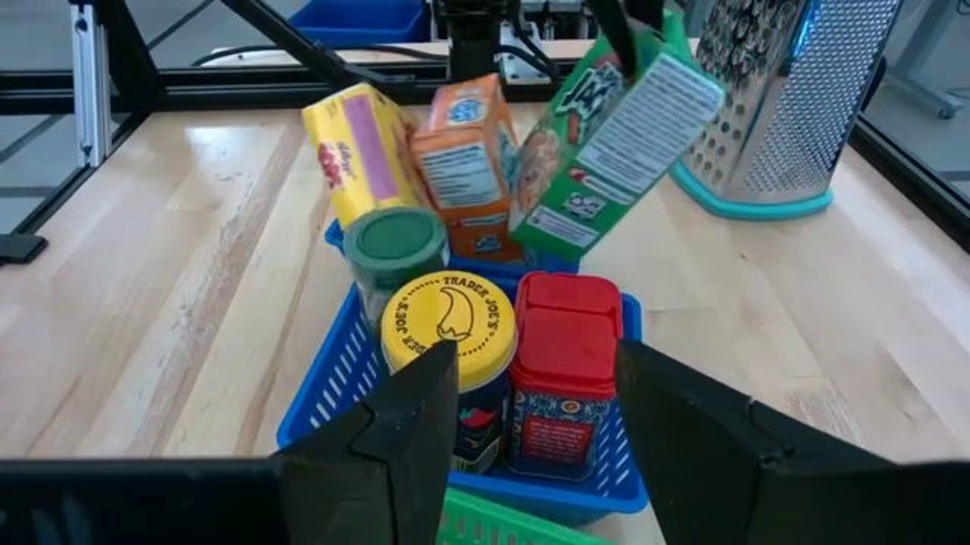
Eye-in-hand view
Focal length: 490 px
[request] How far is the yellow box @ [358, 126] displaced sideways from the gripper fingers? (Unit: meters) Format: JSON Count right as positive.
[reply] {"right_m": -0.077}
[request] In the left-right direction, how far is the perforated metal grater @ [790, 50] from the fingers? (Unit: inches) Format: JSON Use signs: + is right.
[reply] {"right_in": 7.3}
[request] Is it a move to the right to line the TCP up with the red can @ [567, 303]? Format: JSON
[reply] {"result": true}
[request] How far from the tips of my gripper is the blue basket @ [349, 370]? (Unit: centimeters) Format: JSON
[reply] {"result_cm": 16.4}
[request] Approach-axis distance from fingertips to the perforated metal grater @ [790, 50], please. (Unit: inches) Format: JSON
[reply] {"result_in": 10.0}
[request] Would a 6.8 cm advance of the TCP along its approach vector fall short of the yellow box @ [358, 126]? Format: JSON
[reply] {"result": true}
